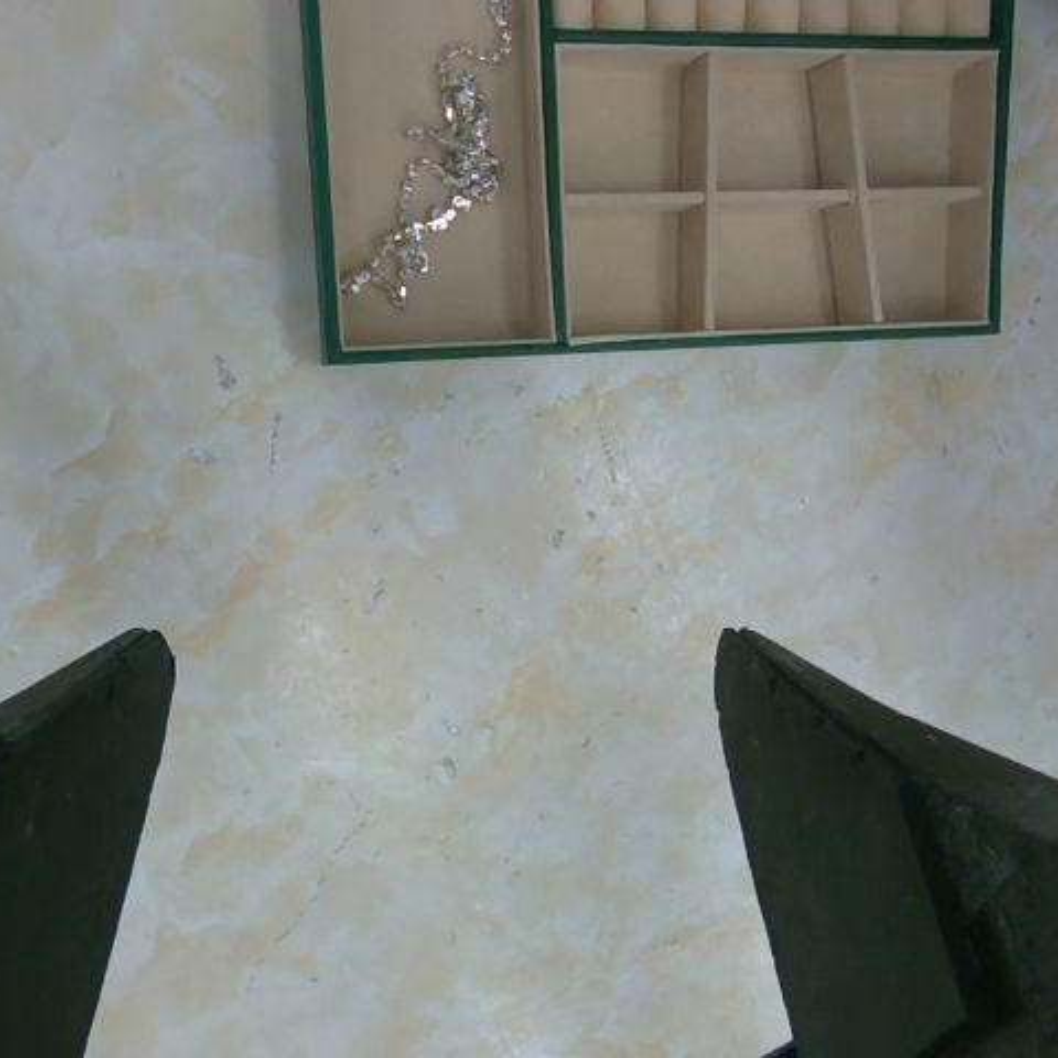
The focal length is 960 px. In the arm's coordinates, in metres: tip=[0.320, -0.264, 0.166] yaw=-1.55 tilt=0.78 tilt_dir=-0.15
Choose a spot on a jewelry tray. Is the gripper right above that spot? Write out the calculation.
Jewelry tray: at (750, 144)
Going straight down, the gripper lands at: (357, 541)
Offset right in the image ≈ 0.123 m
Offset up in the image ≈ 0.123 m
Image right, in the arm's axes = (cos(yaw), sin(yaw)) = (cos(-1.55), sin(-1.55)) = (0.021, -1.000)
Image up, in the arm's axes = (-sin(yaw), cos(yaw)) = (1.000, 0.021)
Move = offset right × image right + offset up × image up = 0.123 × (0.021, -1.000) + 0.123 × (1.000, 0.021) = (0.126, -0.120) m
New position = tip + move = (0.320, -0.264) + (0.126, -0.120) = (0.446, -0.384) m
Length of the move = √(0.126² + (-0.120)²) = 0.174 m
Lined up (within 0.02 m)? 0.174 ≥ 0.02, so no
